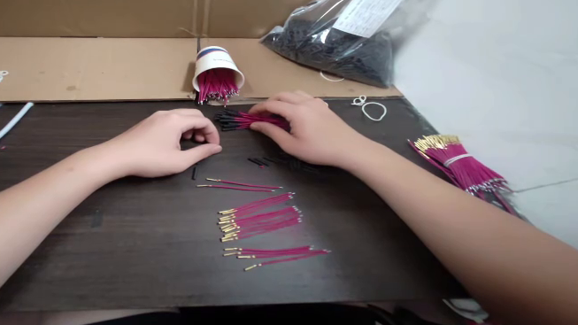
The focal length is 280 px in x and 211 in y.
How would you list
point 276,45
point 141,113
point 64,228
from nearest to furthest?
point 64,228 < point 141,113 < point 276,45

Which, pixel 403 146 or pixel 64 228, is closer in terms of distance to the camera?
pixel 64 228

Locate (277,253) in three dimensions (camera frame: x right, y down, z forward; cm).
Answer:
(-1.6, 11.5, 31.9)

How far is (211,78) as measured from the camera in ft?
1.276

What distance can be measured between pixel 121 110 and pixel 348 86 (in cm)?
37.7

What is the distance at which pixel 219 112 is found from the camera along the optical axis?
390 mm

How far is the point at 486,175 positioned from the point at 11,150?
57.6 cm

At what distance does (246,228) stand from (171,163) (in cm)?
12.0

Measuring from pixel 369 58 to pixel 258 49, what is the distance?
18.6 cm

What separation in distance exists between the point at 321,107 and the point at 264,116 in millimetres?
88

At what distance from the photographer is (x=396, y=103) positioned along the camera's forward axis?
0.521 meters

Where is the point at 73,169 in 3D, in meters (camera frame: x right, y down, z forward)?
(-0.201, 0.014, 0.233)

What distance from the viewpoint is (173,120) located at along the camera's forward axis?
0.941 feet

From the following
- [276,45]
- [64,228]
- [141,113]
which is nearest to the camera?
[64,228]

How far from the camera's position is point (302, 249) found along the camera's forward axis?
0.330 metres

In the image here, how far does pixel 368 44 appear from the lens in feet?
1.423

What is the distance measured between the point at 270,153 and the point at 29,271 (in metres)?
0.302

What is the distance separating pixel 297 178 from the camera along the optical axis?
14.79 inches

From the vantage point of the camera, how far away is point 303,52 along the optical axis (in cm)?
44.9

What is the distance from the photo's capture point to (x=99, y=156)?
0.822 ft

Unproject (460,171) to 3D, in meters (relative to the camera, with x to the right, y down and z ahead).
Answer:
(0.202, 0.007, 0.436)
